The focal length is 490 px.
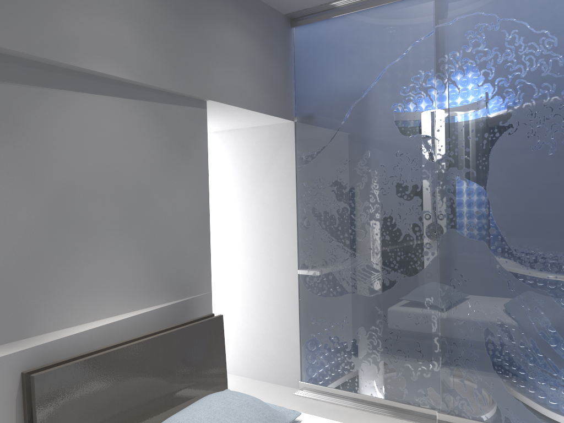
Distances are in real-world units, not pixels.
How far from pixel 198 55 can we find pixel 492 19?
169 centimetres

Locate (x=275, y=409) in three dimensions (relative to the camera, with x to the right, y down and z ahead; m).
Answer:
(-0.03, 0.89, 2.20)

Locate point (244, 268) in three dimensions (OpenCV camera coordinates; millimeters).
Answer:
(-297, 456, 3905)

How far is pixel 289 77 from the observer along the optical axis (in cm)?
355

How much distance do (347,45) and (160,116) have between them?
1.50 metres

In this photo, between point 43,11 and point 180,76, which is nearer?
point 43,11

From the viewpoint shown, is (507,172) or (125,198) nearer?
(125,198)

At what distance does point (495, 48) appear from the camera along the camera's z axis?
9.19 feet

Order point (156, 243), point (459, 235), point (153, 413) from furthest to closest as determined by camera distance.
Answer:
1. point (459, 235)
2. point (156, 243)
3. point (153, 413)

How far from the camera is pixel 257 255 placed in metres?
3.83

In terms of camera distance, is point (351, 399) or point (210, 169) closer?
point (351, 399)

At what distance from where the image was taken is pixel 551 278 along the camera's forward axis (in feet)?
8.81

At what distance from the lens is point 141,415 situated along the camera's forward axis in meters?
2.09

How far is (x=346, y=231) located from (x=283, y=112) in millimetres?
955

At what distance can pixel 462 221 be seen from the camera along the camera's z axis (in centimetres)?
293

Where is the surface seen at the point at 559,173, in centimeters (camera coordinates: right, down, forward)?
(150, -21, 265)

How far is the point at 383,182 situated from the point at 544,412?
1617 millimetres

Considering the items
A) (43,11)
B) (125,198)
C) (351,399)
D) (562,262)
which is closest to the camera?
(43,11)

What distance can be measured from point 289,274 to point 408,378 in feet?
3.61

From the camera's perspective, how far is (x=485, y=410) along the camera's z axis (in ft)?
9.50

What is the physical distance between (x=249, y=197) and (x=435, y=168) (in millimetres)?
1472

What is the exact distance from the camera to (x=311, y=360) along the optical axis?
3.57 m

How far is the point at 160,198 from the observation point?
8.21 feet
